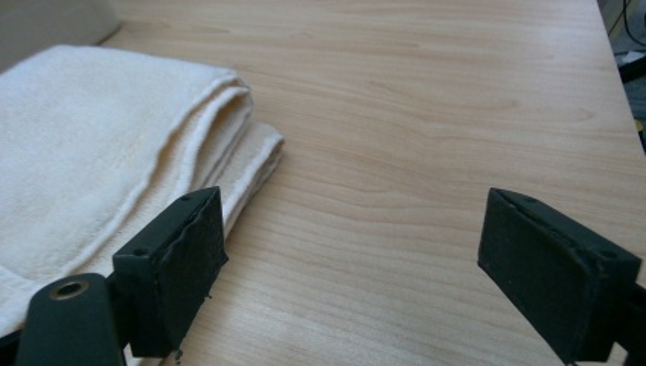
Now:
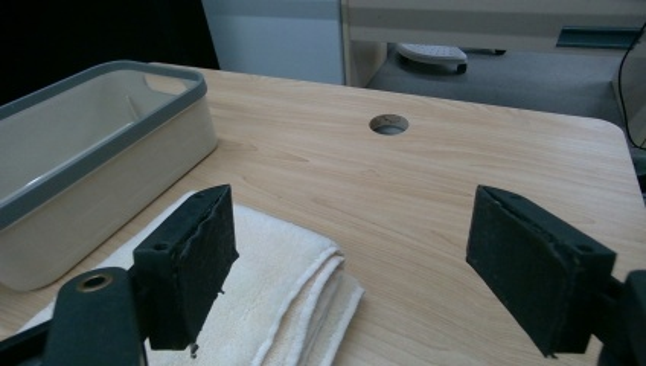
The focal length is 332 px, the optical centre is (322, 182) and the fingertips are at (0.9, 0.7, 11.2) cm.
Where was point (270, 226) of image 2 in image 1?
[153, 63]
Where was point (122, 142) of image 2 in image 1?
out of view
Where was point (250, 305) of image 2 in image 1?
[125, 152]
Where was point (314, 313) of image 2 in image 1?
[205, 147]
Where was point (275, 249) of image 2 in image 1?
[157, 85]
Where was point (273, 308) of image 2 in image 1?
[151, 148]
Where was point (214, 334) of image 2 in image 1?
[73, 187]
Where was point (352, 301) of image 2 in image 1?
[266, 146]
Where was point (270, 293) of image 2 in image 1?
[150, 134]
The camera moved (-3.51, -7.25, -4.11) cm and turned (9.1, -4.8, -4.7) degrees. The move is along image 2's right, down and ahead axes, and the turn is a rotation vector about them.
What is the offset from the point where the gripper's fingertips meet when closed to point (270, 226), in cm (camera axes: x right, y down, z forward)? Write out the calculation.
In image 1: (153, 63)
Lens distortion: small
Corrected for the turn = (153, 63) rotated by (-9.1, 4.8, 4.7) degrees = (200, 112)
Disparity in y = 112 − 226 = -114 px
Pixels from centre = 112 − 182 = -70 px
Depth = (focal length × move down − pixels from centre × move ahead) ÷ disparity = (332 × (-7.25) − (-70) × (-4.11)) ÷ (-114) = (-2407 − 287.7) ÷ (-114) = -2694.7 ÷ (-114) = 23.6 cm
Right of the camera = (x − centre x) × depth ÷ focal length = (270 − 322) × 23.6 ÷ 332 = -3.7 cm
Down from the camera = (y − centre y) × depth ÷ focal length = (226 − 182) × 23.6 ÷ 332 = 3.1 cm
From the fingertips = (right, down, depth) − fingertips = (-3.7, 3.1, 23.6) − (0.9, 0.7, 11.2) = (-4.6, 2.4, 12.4) cm
If I closed now, would that point be between the fingertips? no
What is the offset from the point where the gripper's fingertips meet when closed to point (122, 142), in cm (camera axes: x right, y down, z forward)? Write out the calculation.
In image 1: out of view, so can't triangulate
Estimated depth ≈ 29.5 cm
Right of the camera = (x − centre x) × depth ÷ focal length = (122 − 322) × 29.5 ÷ 332 = -17.8 cm
Down from the camera = (y − centre y) × depth ÷ focal length = (142 − 182) × 29.5 ÷ 332 = -3.6 cm
From the fingertips = (right, down, depth) − fingertips = (-17.8, -3.6, 29.5) − (0.9, 0.7, 11.2) = (-18.7, -4.3, 18.3) cm
If I closed now, would that point be between the fingertips? no
